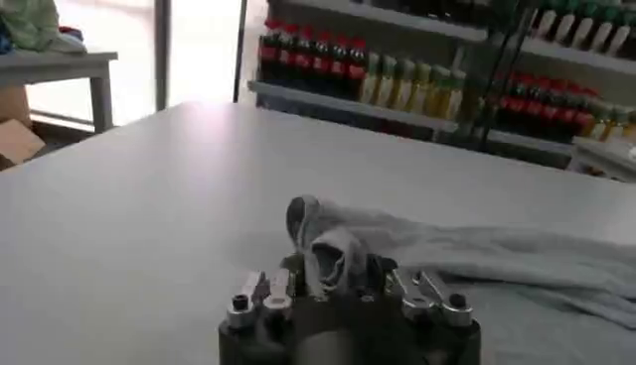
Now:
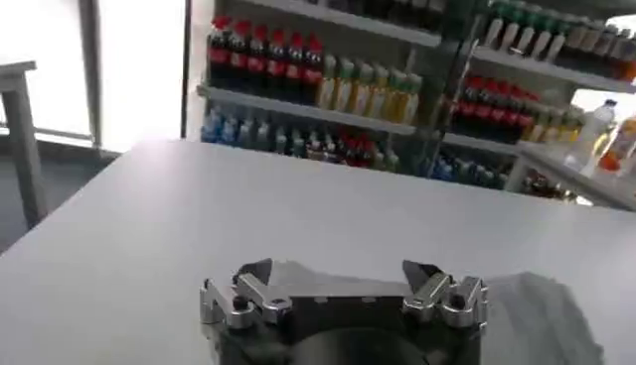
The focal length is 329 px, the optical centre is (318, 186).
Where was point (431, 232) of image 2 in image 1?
[452, 180]
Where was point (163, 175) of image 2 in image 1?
[208, 120]
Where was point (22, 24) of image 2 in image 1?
[111, 37]
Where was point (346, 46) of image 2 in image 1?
[391, 46]
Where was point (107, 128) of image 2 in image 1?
hidden
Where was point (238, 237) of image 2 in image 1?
[265, 160]
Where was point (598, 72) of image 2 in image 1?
out of view
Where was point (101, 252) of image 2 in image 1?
[152, 153]
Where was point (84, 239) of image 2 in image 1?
[140, 146]
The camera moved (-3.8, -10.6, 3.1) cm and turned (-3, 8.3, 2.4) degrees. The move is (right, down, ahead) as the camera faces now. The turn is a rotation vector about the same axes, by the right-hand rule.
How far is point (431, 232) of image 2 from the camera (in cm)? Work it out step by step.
Same point in image 1: (452, 180)
Lens distortion: small
With the camera's turn undone = (452, 180) rotated by (3, -8.3, -2.4) degrees = (399, 159)
Shift in y = 159 - 232 = -73 px
Pixels from centre = 159 - 186 = -27 px
Depth = (focal length · move down - pixels from centre · move ahead) / shift = (329 · (-10.6) - (-27) · 3.1) / (-73) = (-3487.4 - (-83.7)) / (-73) = -3403.7 / (-73) = 46.6 cm
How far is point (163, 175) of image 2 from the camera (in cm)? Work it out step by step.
Same point in image 1: (208, 120)
Lens distortion: small
With the camera's turn undone = (208, 120) rotated by (3, -8.3, -2.4) degrees = (147, 103)
Shift in y = 103 - 175 = -72 px
Pixels from centre = 103 - 186 = -83 px
Depth = (focal length · move down - pixels from centre · move ahead) / shift = (329 · (-10.6) - (-83) · 3.1) / (-72) = (-3487.4 - (-257.3)) / (-72) = -3230.1 / (-72) = 44.9 cm
